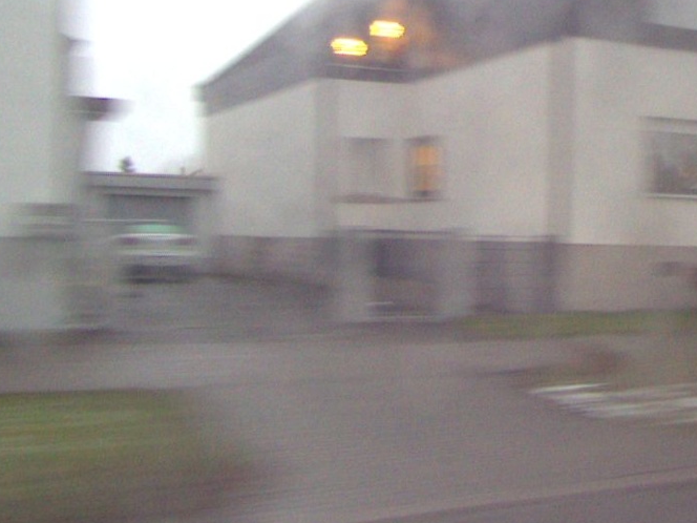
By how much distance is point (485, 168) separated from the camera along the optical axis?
19.3m

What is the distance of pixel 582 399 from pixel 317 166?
1423 cm

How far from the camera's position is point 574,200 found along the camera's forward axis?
55.2ft

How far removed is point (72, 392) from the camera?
8391mm

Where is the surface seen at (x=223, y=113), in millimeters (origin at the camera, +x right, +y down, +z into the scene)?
(-3544, -4104, 30584)

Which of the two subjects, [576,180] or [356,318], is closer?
[356,318]

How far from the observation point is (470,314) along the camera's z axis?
15.1 meters

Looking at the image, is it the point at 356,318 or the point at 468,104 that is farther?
the point at 468,104

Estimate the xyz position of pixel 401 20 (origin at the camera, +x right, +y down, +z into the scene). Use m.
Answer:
(1.20, -5.13, 22.83)

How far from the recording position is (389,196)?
22841 millimetres

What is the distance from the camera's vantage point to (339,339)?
12.2 meters

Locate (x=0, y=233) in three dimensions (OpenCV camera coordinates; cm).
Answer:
(-428, -34, 1371)

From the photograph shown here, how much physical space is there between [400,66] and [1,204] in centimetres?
1109

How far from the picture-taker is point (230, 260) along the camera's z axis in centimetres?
2941

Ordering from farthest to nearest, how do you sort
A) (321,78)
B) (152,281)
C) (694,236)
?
(321,78) → (152,281) → (694,236)

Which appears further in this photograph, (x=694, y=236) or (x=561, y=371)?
(x=694, y=236)

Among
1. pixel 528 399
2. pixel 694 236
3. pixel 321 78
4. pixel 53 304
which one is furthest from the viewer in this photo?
pixel 321 78

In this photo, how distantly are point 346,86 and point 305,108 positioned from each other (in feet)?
3.40

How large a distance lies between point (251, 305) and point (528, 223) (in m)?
5.11

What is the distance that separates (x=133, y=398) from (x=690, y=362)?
5.30 metres

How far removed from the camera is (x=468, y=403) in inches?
335

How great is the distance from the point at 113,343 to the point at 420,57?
12.0 m

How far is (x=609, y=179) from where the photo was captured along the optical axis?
1706 cm
